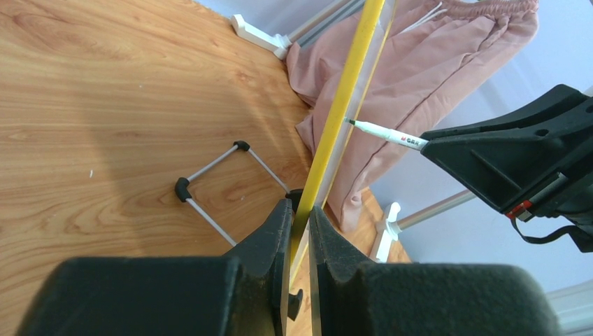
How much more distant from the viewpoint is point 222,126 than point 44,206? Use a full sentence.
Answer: The depth of point 222,126 minus the depth of point 44,206 comes out to 208mm.
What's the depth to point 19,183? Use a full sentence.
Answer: The scene depth at point 19,183 is 187mm.
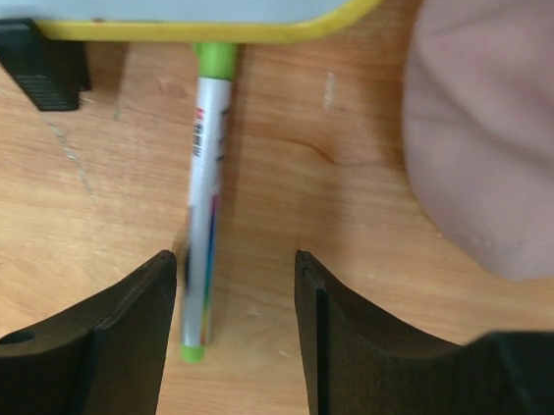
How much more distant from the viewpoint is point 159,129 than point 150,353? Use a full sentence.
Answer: The depth of point 159,129 minus the depth of point 150,353 comes out to 29mm.
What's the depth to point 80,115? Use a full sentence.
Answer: The scene depth at point 80,115 is 137mm.
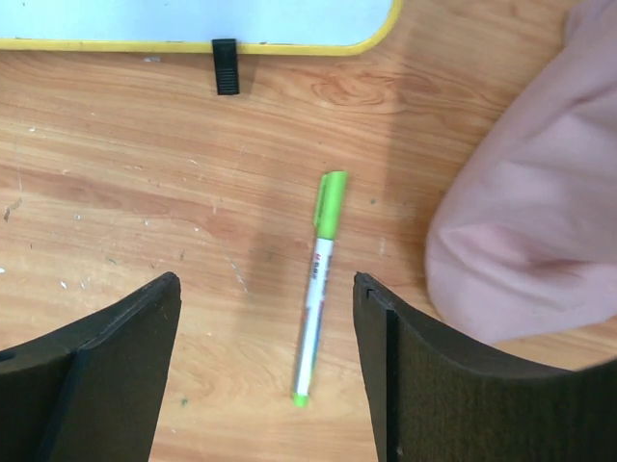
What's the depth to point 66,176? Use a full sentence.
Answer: The scene depth at point 66,176 is 230mm.
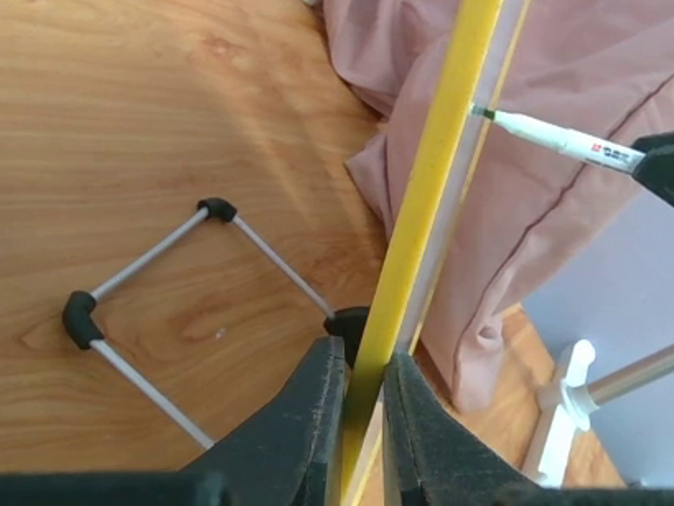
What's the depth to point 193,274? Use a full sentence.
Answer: The scene depth at point 193,274 is 368mm.
